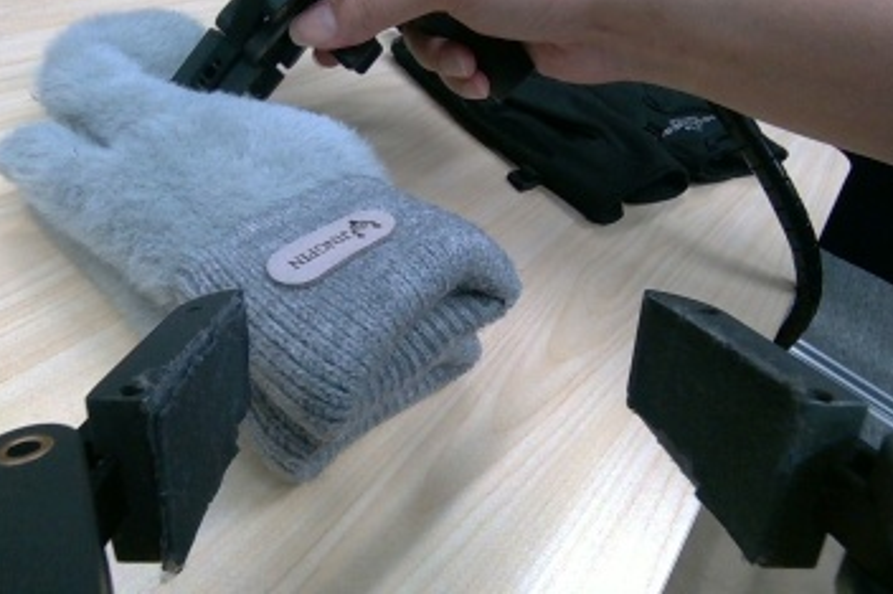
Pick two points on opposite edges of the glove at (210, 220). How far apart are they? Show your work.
Real size ≈ 18.5 cm
Edges: (38, 86), (430, 392)
Size in the image = √((430 − 38)² + (392 − 86)²) = 497 px
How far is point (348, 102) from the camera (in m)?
0.320
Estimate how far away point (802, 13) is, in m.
0.171
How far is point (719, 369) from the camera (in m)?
0.079
